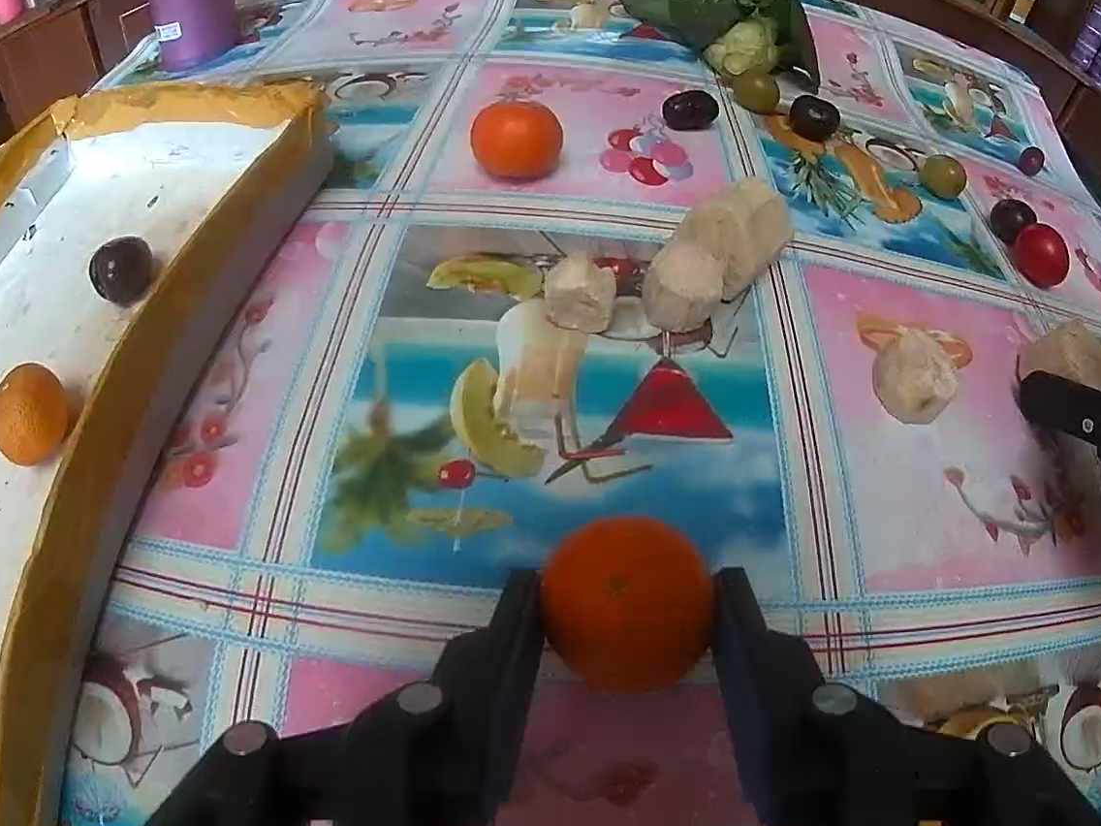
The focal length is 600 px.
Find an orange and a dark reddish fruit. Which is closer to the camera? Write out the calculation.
Orange: at (624, 587), depth ~ 10.0 cm
Dark reddish fruit: at (1039, 246), depth ~ 23.0 cm
Compare the depths: 10.0 < 23.0
Closer: orange
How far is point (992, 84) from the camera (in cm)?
37.0
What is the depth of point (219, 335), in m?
0.154
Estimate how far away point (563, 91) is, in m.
0.263
